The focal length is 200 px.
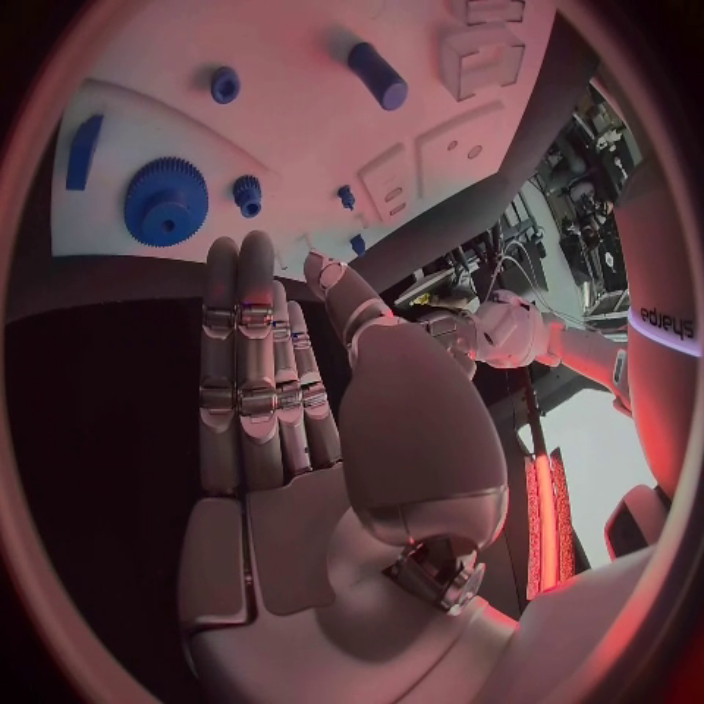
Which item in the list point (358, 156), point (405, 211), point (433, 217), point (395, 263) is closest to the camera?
point (358, 156)

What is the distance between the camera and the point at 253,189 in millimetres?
117

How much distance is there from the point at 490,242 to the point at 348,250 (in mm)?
752

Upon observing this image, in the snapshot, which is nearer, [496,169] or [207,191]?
[207,191]

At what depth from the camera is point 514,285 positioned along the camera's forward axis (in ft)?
3.519

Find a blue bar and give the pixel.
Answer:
(82,151)

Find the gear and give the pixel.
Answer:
(166, 201)

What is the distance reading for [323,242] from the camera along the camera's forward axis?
256 millimetres

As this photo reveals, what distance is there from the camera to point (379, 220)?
0.266m

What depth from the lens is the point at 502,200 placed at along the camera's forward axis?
34.8 cm

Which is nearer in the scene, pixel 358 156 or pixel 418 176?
pixel 358 156

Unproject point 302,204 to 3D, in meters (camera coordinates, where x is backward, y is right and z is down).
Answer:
(-0.174, -0.044, -0.119)

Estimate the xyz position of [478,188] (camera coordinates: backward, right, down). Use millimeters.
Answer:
(-273, 248, -247)

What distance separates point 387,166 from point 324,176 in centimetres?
6.4

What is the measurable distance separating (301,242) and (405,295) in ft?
5.057

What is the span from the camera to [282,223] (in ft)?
0.604

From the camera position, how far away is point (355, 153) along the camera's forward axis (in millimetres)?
142

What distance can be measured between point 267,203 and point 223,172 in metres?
0.051

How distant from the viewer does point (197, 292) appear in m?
0.206
